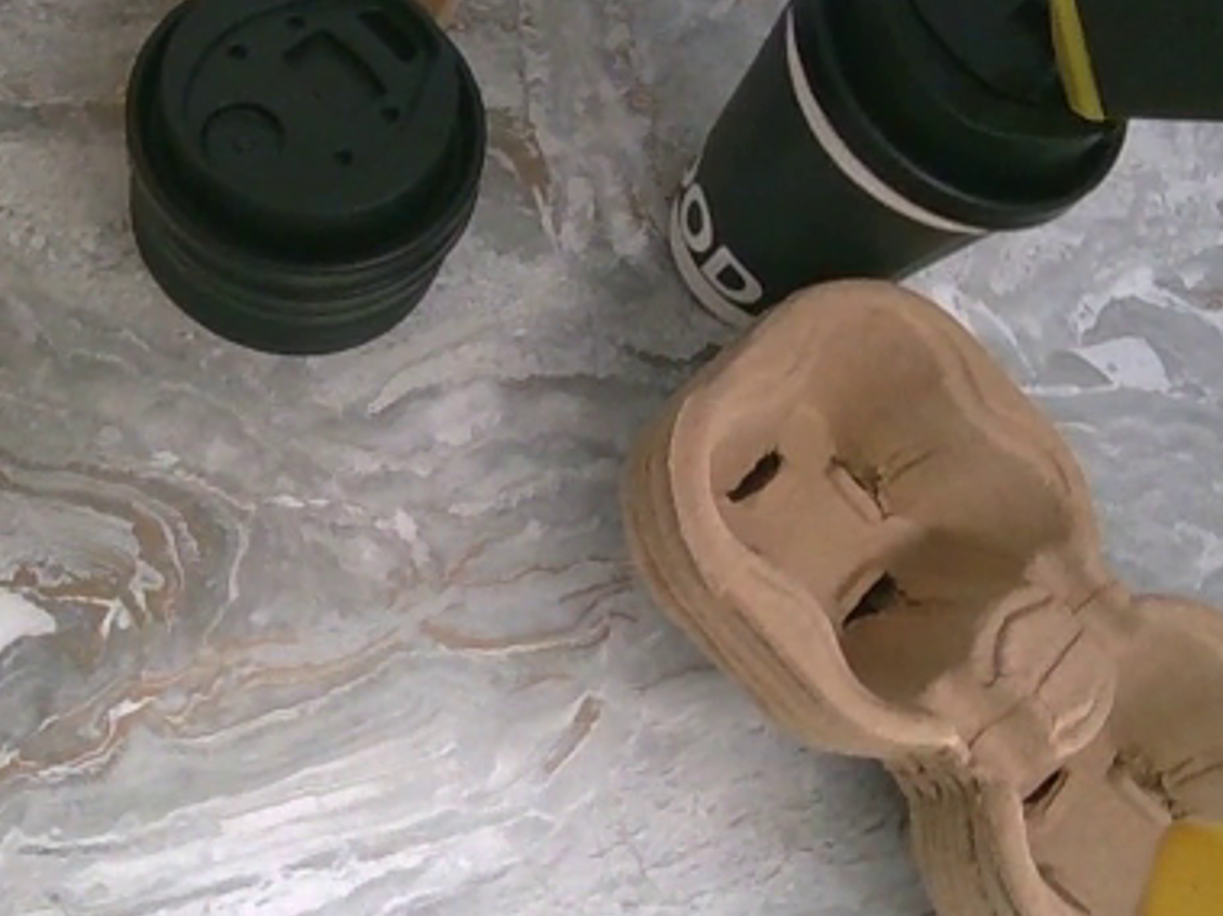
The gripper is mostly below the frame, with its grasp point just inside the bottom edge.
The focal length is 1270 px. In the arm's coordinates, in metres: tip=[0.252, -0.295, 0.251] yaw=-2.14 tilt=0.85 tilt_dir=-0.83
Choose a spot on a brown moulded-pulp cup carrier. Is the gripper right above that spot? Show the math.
Brown moulded-pulp cup carrier: pixel (892, 524)
Where the gripper would land: (232, 907)
Error right in the image ~ 0.169 m
Error up in the image ~ 0.100 m
Image right, in the arm's axes = (cos(yaw), sin(yaw)) = (cos(-2.14), sin(-2.14)) = (-0.539, -0.842)
Image up, in the arm's axes = (-sin(yaw), cos(yaw)) = (0.842, -0.539)
Move = error right * image right + error up * image up = 0.169 * (-0.539, -0.842) + 0.100 * (0.842, -0.539) = (-0.007, -0.196) m
New position = tip + move = (0.252, -0.295) + (-0.007, -0.196) = (0.245, -0.491) m
Length of the move = sqrt((-0.007)**2 + (-0.196)**2) = 0.196 m
Lined up (within 0.02 m)? 0.196 >= 0.02, so no
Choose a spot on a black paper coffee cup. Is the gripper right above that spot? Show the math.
Black paper coffee cup: pixel (792, 182)
Where the gripper would land: (232, 907)
Error right in the image ~ 0.117 m
Error up in the image ~ 0.168 m
Image right, in the arm's axes = (cos(yaw), sin(yaw)) = (cos(-2.14), sin(-2.14)) = (-0.539, -0.842)
Image up, in the arm's axes = (-sin(yaw), cos(yaw)) = (0.842, -0.539)
Move = error right * image right + error up * image up = 0.117 * (-0.539, -0.842) + 0.168 * (0.842, -0.539) = (0.078, -0.189) m
New position = tip + move = (0.252, -0.295) + (0.078, -0.189) = (0.330, -0.484) m
Length of the move = sqrt(0.078**2 + (-0.189)**2) = 0.204 m
Lined up (within 0.02 m)? 0.204 >= 0.02, so no
